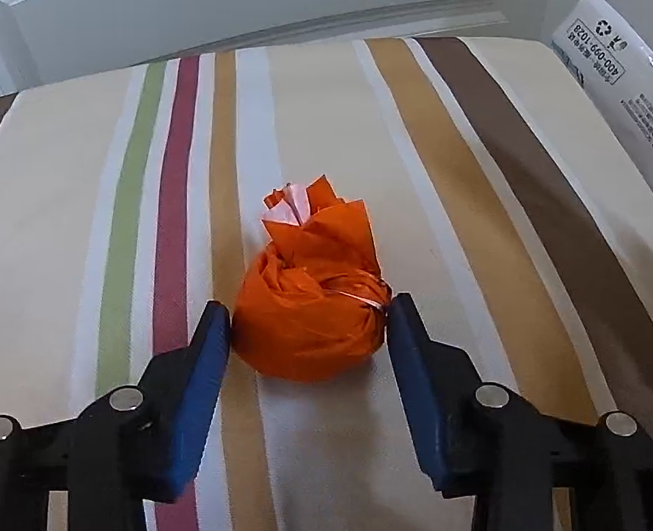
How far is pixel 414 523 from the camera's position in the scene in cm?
10.5

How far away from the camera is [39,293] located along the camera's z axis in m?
0.14

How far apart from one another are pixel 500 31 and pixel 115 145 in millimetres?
599

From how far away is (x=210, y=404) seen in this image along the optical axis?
0.10m

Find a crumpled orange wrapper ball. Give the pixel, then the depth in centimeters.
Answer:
(312, 294), 11.2 centimeters

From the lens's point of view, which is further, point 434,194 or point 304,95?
point 304,95

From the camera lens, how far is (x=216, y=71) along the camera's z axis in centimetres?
22.1

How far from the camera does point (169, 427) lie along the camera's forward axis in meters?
0.08

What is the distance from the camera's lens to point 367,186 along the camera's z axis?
17.2 centimetres

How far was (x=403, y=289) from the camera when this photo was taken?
146 mm

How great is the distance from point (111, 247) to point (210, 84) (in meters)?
0.11

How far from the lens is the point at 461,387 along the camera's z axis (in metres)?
0.09

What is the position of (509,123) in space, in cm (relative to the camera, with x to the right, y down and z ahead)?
(8.8, -6.5, 19.4)

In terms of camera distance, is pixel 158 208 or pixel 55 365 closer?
pixel 55 365

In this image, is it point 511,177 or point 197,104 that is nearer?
point 511,177

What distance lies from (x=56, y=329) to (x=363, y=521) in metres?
0.12

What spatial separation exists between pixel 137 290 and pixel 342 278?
7.4 cm

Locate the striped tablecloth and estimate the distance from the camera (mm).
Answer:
(6, 221), 164 mm

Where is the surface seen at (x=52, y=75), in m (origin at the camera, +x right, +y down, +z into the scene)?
(-0.287, -0.189, 0.375)
